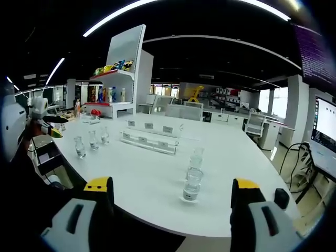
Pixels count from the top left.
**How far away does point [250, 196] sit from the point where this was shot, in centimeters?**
5.9

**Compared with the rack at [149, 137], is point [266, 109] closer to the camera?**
no

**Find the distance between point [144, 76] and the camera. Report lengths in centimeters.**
334.1

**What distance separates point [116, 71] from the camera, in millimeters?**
983

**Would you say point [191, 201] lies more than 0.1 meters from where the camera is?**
yes

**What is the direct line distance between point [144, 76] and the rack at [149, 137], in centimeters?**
338.4

